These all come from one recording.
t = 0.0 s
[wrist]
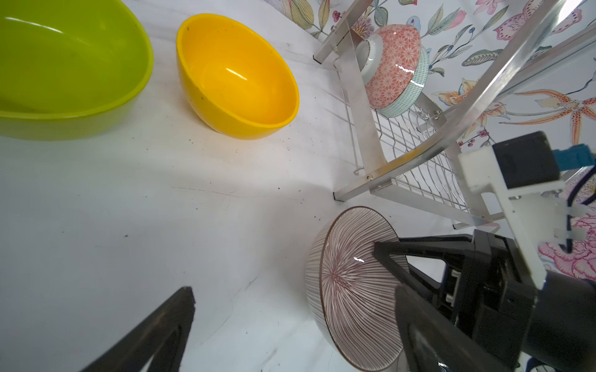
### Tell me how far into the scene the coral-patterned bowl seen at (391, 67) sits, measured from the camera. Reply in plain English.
29.2 centimeters or so.

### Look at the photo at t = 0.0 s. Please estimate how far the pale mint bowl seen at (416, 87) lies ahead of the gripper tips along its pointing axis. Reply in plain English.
About 27.8 centimeters.

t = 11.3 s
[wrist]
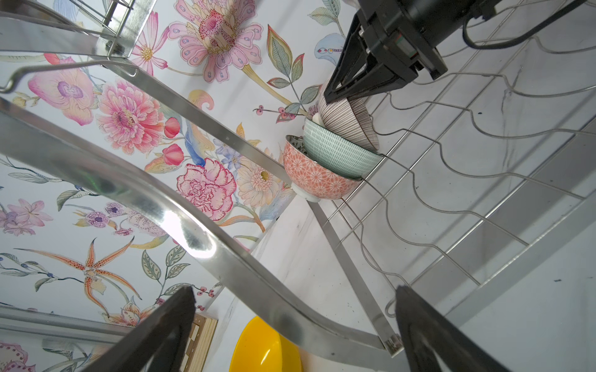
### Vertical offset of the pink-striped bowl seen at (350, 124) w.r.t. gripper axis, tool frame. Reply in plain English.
Shift 3.6 centimeters up to line up.

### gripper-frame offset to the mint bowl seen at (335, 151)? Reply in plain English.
That's 4.9 centimeters right, 1.0 centimeters up and 16.4 centimeters forward.

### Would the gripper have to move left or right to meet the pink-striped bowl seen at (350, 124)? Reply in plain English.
Confirmed: right.

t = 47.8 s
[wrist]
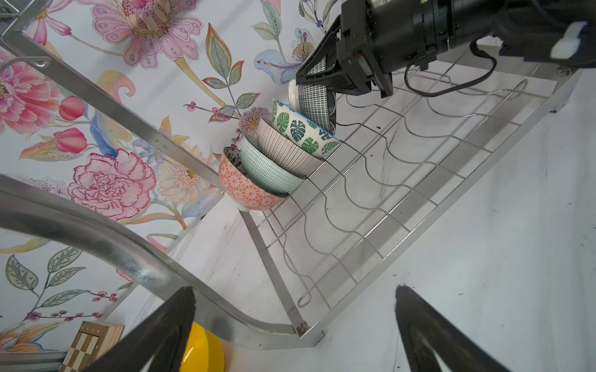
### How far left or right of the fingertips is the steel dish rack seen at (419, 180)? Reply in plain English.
Something like 17.1 centimeters right.

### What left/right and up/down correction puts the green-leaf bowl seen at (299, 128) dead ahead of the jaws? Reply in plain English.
1.0 centimeters right and 2.2 centimeters up.

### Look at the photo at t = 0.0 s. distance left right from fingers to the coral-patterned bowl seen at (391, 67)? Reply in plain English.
13.9 centimeters right or so.

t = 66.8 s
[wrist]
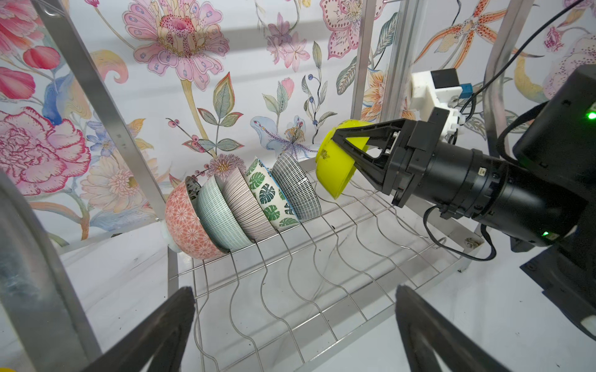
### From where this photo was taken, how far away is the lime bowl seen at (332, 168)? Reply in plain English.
Roughly 26.6 centimeters.

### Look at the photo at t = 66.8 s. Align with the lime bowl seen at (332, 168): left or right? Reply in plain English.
Looks like right.

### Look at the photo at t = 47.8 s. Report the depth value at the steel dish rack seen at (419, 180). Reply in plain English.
The steel dish rack seen at (419, 180) sits about 28.2 centimeters away.

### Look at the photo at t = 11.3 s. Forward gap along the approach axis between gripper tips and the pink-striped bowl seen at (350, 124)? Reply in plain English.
About 17.3 centimeters, forward only.

